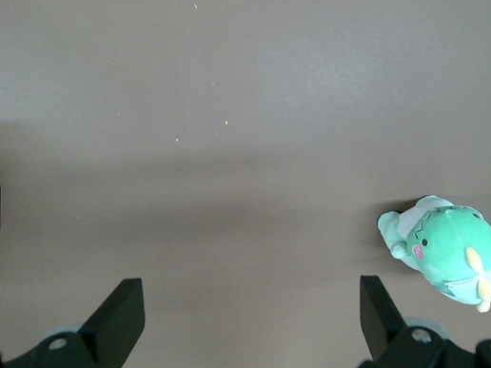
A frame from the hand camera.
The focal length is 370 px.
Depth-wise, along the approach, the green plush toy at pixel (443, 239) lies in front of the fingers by twenty-four centimetres.
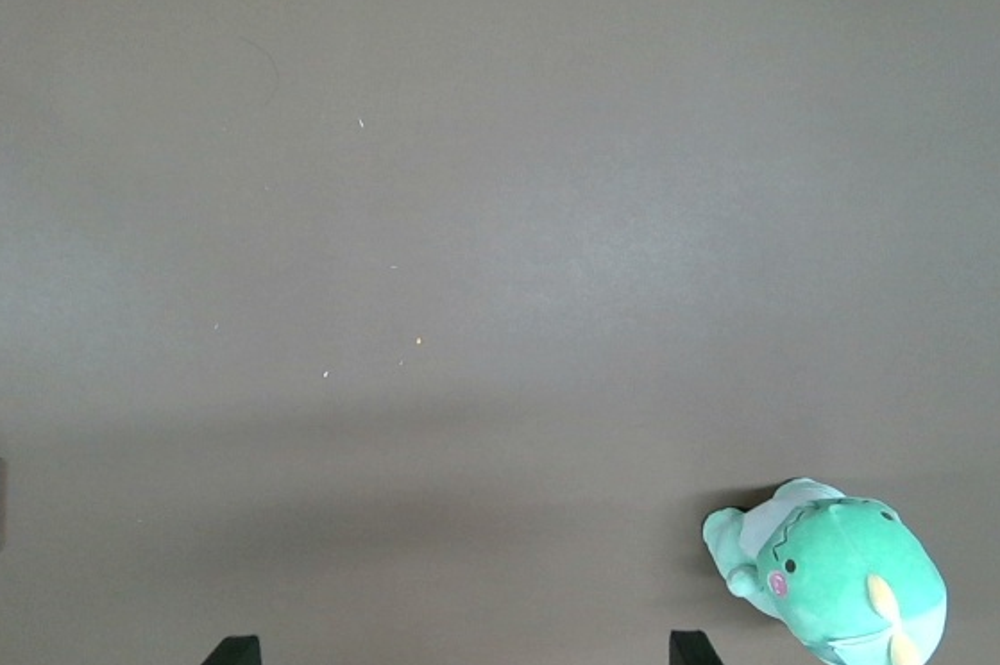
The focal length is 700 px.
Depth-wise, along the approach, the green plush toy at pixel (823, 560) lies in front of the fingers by twenty-four centimetres.
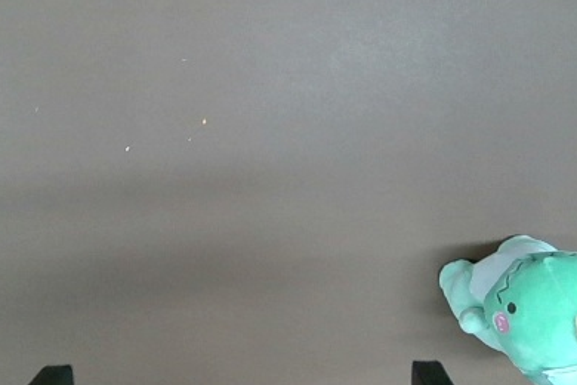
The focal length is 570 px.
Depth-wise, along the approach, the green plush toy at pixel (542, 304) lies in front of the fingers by twenty-four centimetres.
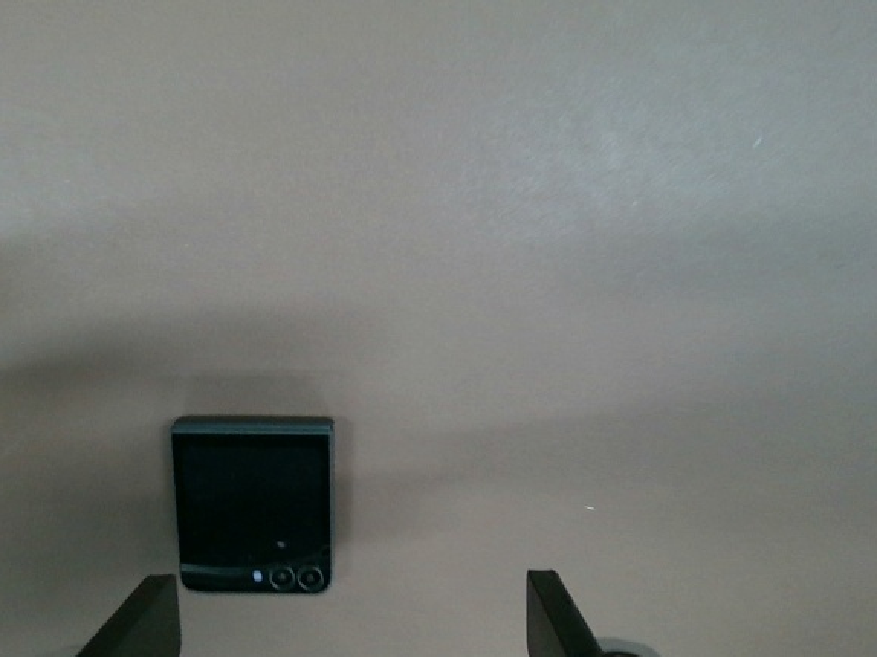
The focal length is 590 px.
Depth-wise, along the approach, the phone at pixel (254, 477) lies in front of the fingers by ten centimetres.
